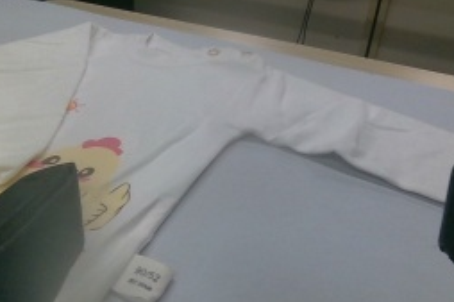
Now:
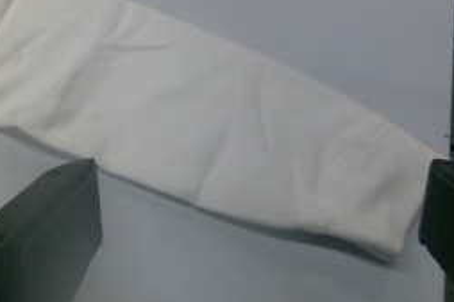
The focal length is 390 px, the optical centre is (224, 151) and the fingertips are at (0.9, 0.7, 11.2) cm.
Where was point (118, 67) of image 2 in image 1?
[380, 135]
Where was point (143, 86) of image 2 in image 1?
[404, 148]
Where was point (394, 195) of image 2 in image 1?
out of view
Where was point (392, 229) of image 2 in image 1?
out of view
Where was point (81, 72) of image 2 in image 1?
[360, 132]
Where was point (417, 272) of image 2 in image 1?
out of view
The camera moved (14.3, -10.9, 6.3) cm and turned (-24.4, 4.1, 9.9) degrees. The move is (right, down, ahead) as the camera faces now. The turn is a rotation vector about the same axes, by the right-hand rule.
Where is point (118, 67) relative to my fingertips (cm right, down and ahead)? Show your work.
Same point in image 1: (380, 135)
Lens distortion: small
Without the rotation = (380, 135) rotated by (24.4, -4.1, -9.9) degrees = (345, -71)
Shift in x = 345 - 118 = 227 px
Pixels from centre = 345 - 224 = 121 px
Depth = (focal length * move right - pixels from centre * move ahead) / shift = (390 * 14.3 - 121 * 6.3) / 227 = (5577 - 762.3) / 227 = 4814.7 / 227 = 21.2 cm
Right of the camera = (x - centre x) * depth / focal length = (118 - 224) * 21.2 / 390 = -5.8 cm
Down from the camera = (y - centre y) * depth / focal length = (67 - 151) * 21.2 / 390 = -4.6 cm
Offset = (right, down, depth) - fingertips = (-5.8, -4.6, 21.2) - (0.9, 0.7, 11.2) = (-6.7, -5.3, 10.0) cm
Between the fingers? no
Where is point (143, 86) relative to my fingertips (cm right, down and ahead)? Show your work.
Same point in image 1: (404, 148)
Lens distortion: small
Without the rotation = (404, 148) rotated by (24.4, -4.1, -9.9) degrees = (371, -59)
Shift in x = 371 - 143 = 228 px
Pixels from centre = 371 - 224 = 147 px
Depth = (focal length * move right - pixels from centre * move ahead) / shift = (390 * 14.3 - 147 * 6.3) / 228 = (5577 - 926.1) / 228 = 4650.9 / 228 = 20.4 cm
Right of the camera = (x - centre x) * depth / focal length = (143 - 224) * 20.4 / 390 = -4.2 cm
Down from the camera = (y - centre y) * depth / focal length = (86 - 151) * 20.4 / 390 = -3.4 cm
Offset = (right, down, depth) - fingertips = (-4.2, -3.4, 20.4) - (0.9, 0.7, 11.2) = (-5.1, -4.1, 9.2) cm
Between the fingers? no
